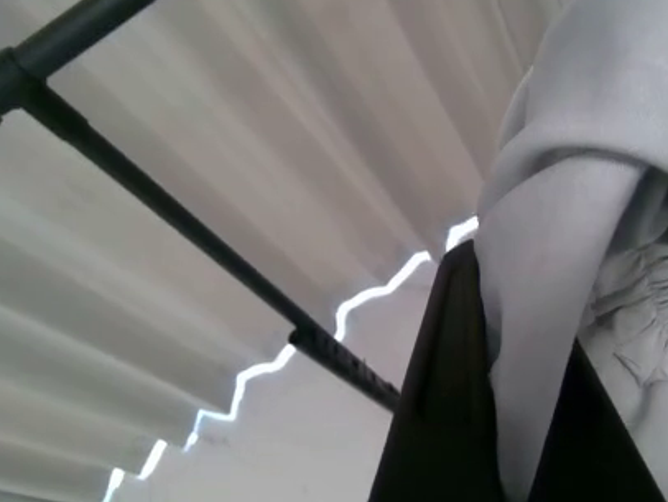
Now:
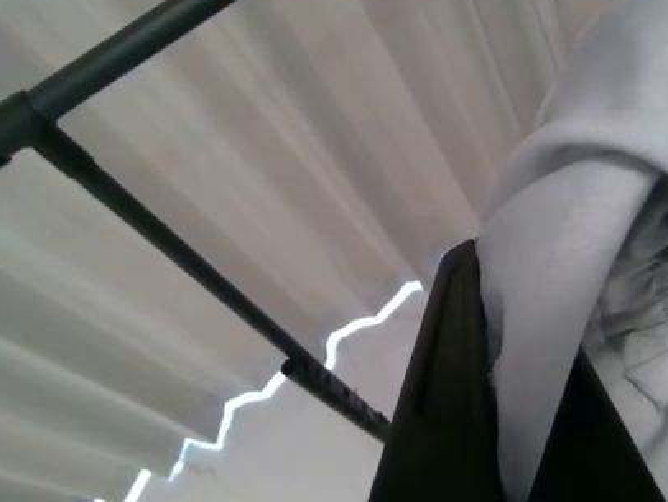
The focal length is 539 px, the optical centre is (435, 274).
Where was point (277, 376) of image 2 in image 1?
[287, 347]
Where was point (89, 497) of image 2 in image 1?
[107, 467]
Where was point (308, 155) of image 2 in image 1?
[314, 123]
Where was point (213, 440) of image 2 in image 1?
[226, 411]
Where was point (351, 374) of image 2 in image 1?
[360, 344]
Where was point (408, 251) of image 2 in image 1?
[416, 220]
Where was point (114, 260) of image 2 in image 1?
[121, 232]
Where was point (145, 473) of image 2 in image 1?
[161, 443]
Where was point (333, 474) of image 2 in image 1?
[344, 444]
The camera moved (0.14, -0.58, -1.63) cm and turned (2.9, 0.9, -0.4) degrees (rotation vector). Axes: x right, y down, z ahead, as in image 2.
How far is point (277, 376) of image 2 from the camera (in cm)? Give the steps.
In image 1: (287, 347)
Lens distortion: small
With the camera's turn undone = (287, 347) rotated by (-2.9, -0.9, 0.4) degrees = (276, 374)
Parallax in y = 374 - 376 = -2 px, too small to triangulate
Depth: about 160.2 cm
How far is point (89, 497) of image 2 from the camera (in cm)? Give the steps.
In image 1: (107, 467)
Lens distortion: small
With the camera's turn undone = (107, 467) rotated by (-2.9, -0.9, 0.4) degrees = (87, 498)
Parallax in x = 87 - 89 = -2 px, too small to triangulate
Depth: about 152.4 cm
